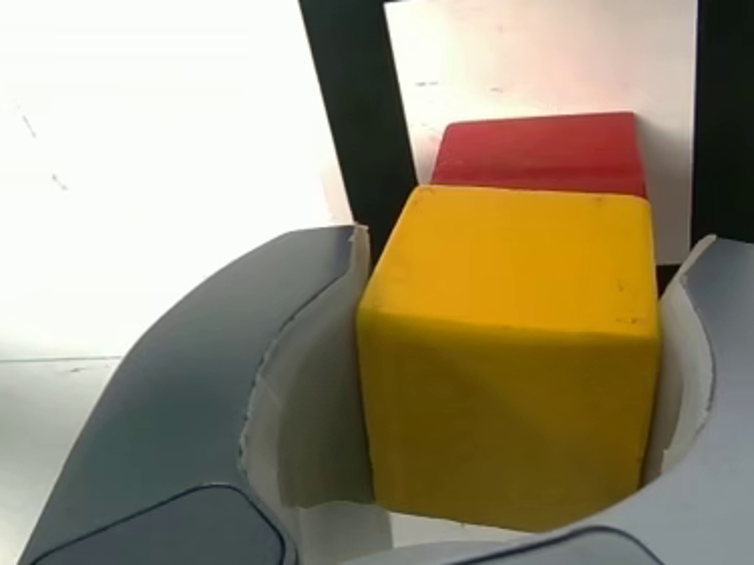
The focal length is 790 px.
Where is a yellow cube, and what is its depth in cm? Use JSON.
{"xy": [507, 312], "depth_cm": 10.3}
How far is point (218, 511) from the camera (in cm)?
7.3
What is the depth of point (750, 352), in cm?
7.9
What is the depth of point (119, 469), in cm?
7.9
